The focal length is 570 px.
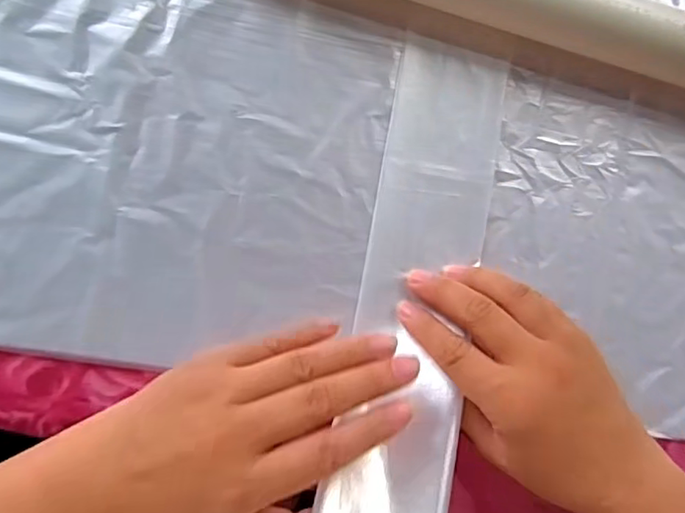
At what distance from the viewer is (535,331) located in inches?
10.28

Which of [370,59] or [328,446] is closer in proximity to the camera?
[328,446]

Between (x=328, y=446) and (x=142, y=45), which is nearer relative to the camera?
(x=328, y=446)

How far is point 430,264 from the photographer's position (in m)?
0.307

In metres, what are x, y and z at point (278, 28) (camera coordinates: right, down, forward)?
(-0.034, -0.125, 0.302)

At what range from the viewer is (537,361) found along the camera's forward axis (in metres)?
0.253

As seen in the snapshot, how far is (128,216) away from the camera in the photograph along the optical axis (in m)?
0.309

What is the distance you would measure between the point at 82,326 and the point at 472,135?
0.732 ft

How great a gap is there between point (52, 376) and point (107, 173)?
4.15 inches

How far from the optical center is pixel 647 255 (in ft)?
0.988

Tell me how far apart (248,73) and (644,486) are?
27.9 cm

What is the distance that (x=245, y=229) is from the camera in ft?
1.004

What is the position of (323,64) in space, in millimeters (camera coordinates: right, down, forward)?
(-10, -105, 302)

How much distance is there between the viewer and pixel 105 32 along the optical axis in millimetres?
304

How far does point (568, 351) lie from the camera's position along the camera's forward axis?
0.847ft

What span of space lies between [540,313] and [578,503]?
0.288 ft

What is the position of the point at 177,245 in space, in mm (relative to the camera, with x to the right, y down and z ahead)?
(-82, -8, 308)

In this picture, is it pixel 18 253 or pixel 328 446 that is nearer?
pixel 328 446

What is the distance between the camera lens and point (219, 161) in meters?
0.305

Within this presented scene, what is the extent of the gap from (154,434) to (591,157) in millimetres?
254

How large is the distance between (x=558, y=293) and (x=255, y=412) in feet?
0.554
